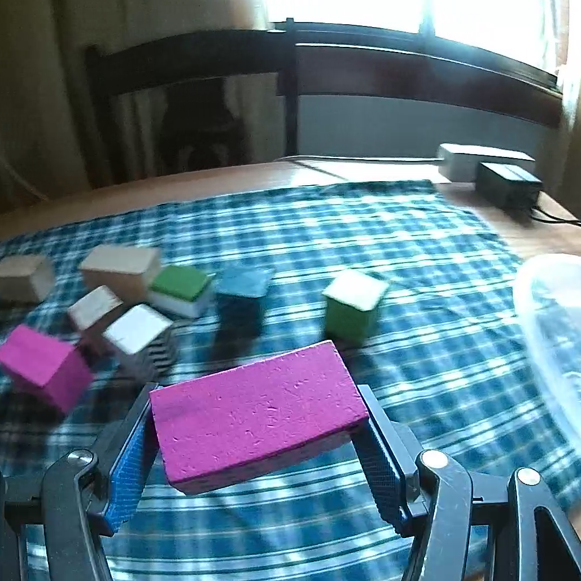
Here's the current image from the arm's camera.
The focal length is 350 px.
**Coming at the magenta block located at [234, 426] from the side opposite the green cube located at [353, 295]: is that the left or right in the camera image?**
Left.

**Which side of the frame, left or right, would you cut away to lose the magenta block located at [234, 426] while keeping the green cube located at [353, 295]?**
Left.

**If something moved straight from the lens to each object at the same pace, which trip, to the magenta block located at [234, 426] or the green cube located at [353, 295], would be quicker?**
The magenta block.

**If the robot must leave behind whichever item appears nearer the bottom of the photo, which of the magenta block located at [234, 426] or the green cube located at [353, 295] does it take?**
The green cube.

**Turn the image a quarter turn anticlockwise: which of the magenta block located at [234, 426] or the green cube located at [353, 295] is then nearer the left-hand edge?**
The green cube.

**If a grayscale depth render shows close things white and distant things black, which would be whiter, the green cube located at [353, 295] or the magenta block located at [234, 426]?**
The magenta block.

